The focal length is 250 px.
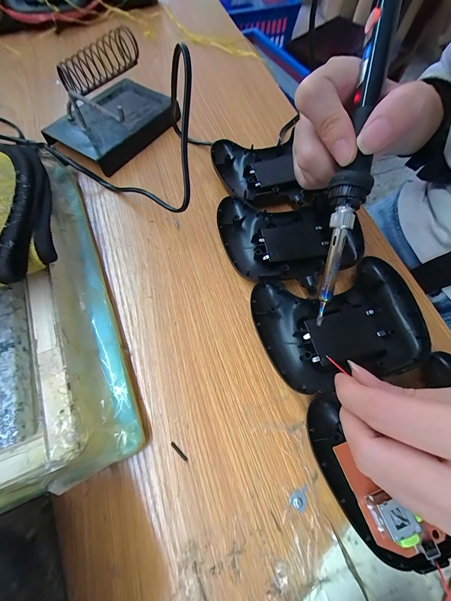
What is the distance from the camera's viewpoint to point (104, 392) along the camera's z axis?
0.167m

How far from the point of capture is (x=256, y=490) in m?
0.160

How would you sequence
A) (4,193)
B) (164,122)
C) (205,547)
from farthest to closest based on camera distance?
(164,122) > (4,193) > (205,547)

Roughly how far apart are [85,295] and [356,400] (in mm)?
190

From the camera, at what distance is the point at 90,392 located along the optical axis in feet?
0.515

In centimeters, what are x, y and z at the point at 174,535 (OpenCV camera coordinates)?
(-3.0, 14.0, 15.1)

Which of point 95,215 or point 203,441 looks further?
point 95,215

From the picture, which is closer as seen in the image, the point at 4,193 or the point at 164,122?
the point at 4,193

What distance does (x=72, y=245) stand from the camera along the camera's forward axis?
8.50 inches

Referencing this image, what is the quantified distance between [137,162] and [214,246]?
0.139 m

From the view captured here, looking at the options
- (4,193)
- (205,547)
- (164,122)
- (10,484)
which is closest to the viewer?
(10,484)

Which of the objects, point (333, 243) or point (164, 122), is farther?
point (164, 122)

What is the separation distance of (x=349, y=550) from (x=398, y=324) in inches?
5.72

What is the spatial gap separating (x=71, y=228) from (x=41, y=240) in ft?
0.192

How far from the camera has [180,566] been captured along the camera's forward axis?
5.72 inches

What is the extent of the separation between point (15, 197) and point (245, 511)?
0.841ft

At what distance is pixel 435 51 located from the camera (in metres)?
1.669

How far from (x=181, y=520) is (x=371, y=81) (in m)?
0.271

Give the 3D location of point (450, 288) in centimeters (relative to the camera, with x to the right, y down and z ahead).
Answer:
(22.2, -1.2, 25.1)

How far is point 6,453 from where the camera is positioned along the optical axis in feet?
0.432

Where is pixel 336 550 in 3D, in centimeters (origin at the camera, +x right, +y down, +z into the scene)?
(6.4, 14.5, 14.8)

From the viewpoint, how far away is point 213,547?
149 millimetres

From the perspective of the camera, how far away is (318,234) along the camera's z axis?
0.746 feet
